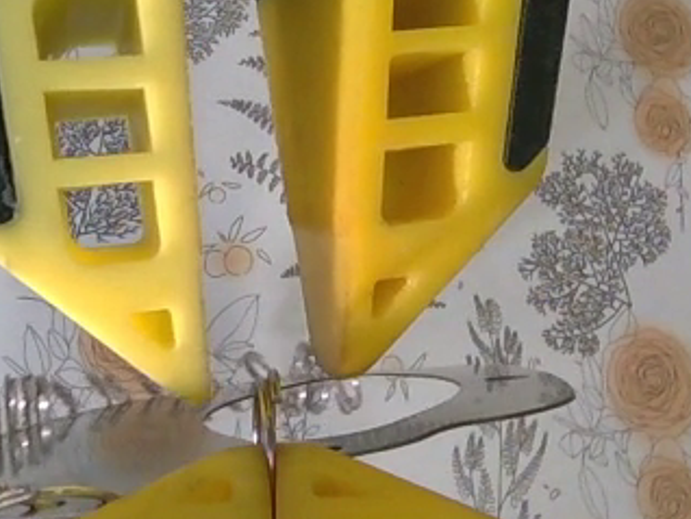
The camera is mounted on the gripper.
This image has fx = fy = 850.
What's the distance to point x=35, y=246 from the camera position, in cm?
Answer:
9.1 cm
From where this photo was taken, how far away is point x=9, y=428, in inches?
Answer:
10.6 in
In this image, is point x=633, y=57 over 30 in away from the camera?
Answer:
no
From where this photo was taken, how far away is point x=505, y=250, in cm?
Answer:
33.1 cm
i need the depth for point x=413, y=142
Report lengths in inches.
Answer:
4.0 in
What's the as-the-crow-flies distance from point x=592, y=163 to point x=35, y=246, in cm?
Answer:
29.3 cm
